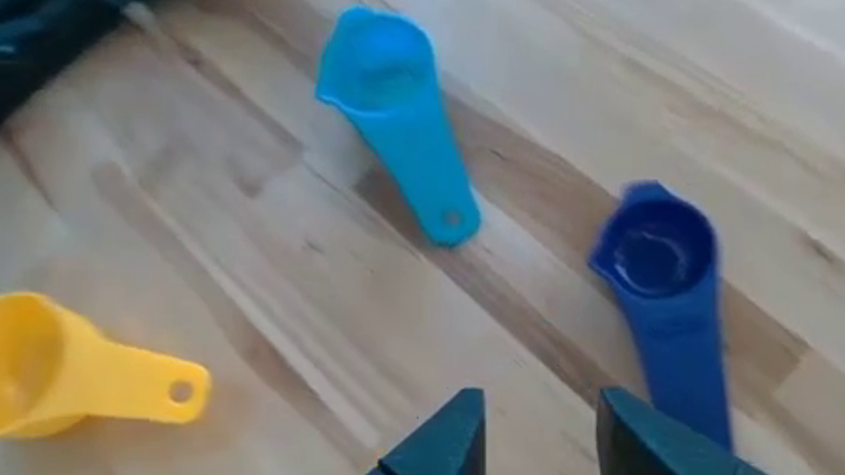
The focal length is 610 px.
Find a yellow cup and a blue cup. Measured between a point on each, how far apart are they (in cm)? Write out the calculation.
Yellow cup: at (32, 373), depth: about 31.8 cm
Blue cup: at (376, 81), depth: about 34.6 cm
Offset in the image plane: about 24.2 cm
Depth offset = 34.6 - 31.8 = 2.8 cm
Total distance = sqrt(offset in the image plane^2 + depth offset^2) = sqrt(24.2^2 + 2.8^2) = 24.4 cm
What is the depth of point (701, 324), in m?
0.266
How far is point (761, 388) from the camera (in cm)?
27.3
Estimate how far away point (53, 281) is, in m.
0.350
